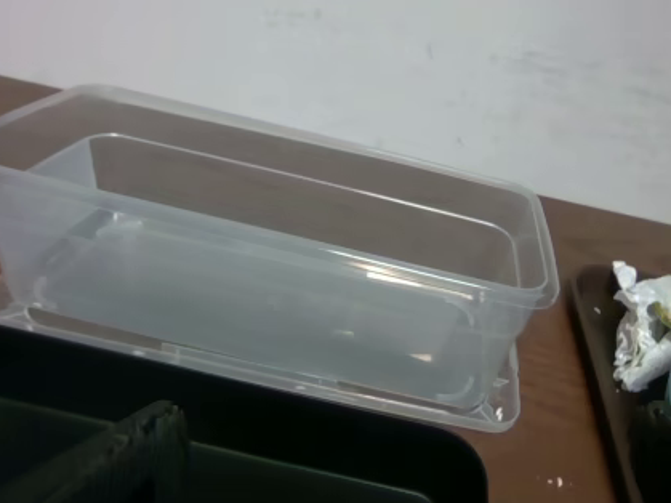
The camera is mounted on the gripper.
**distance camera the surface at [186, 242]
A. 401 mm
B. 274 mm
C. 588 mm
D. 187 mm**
B

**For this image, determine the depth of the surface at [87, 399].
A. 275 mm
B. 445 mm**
A

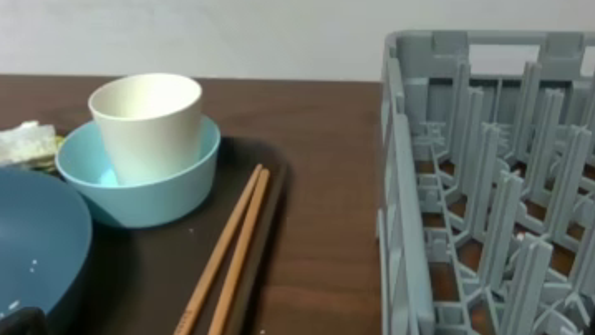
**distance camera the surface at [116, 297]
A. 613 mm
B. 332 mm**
B

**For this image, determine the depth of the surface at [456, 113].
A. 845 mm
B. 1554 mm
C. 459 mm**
C

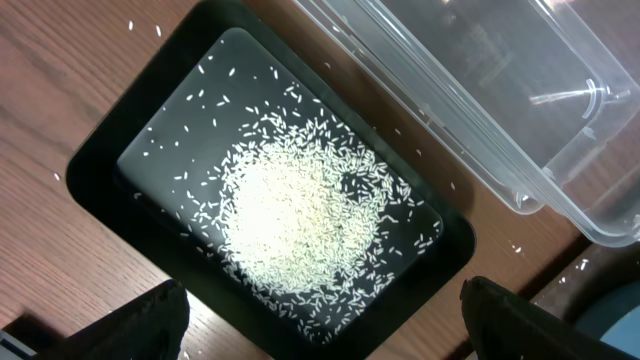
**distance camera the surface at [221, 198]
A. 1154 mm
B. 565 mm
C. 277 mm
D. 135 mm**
C

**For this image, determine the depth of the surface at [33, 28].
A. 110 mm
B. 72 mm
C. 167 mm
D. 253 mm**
D

